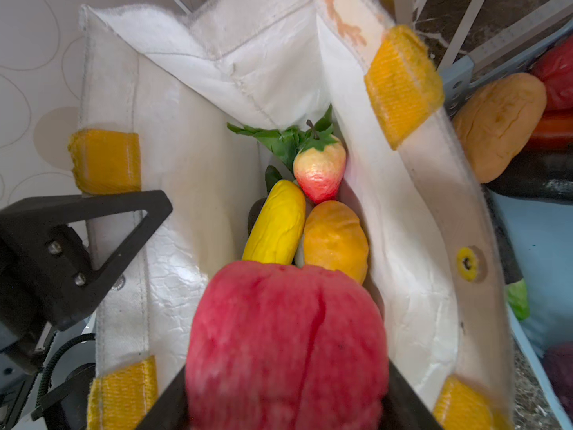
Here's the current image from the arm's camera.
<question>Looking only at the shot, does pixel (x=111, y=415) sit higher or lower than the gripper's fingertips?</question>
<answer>lower</answer>
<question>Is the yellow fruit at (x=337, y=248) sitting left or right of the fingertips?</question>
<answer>right</answer>
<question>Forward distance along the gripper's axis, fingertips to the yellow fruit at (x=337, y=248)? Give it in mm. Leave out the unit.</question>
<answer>133</answer>
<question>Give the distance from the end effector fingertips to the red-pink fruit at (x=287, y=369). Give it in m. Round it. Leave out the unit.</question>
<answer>0.04</answer>
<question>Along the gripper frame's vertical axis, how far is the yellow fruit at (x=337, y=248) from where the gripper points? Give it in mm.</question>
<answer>down 42</answer>
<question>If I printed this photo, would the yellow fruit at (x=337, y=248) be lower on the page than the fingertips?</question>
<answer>no</answer>
